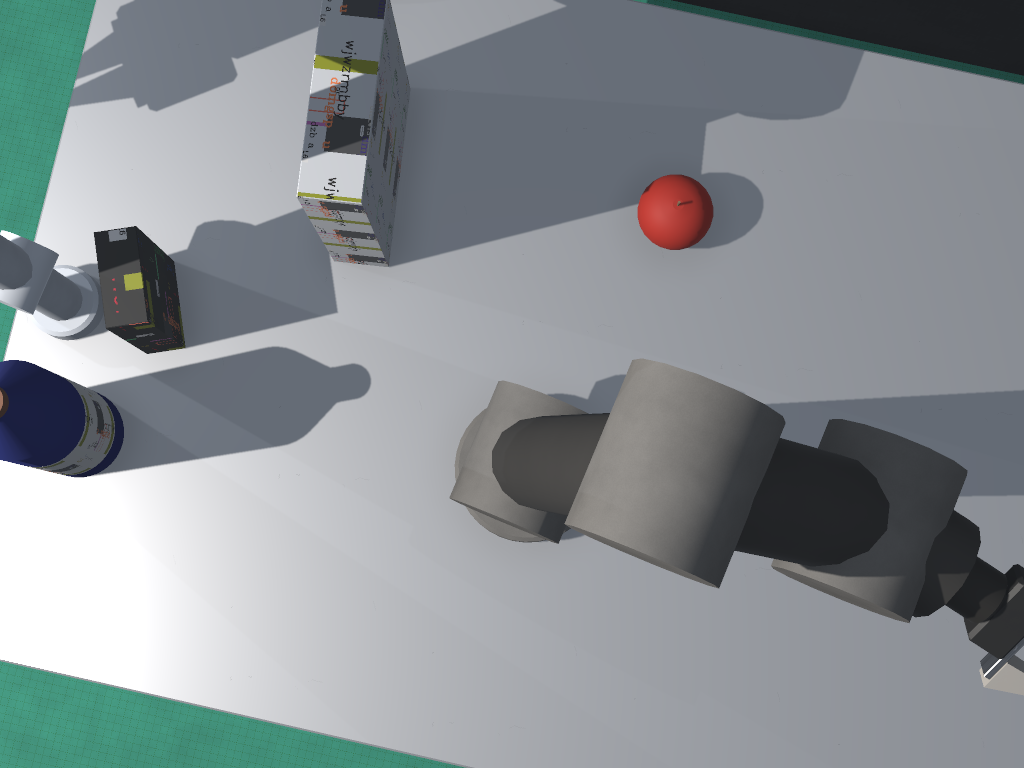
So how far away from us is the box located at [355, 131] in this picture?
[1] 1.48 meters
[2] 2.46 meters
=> [1] 1.48 meters
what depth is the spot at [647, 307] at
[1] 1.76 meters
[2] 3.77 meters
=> [1] 1.76 meters
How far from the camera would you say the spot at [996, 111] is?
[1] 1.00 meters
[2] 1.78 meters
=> [2] 1.78 meters
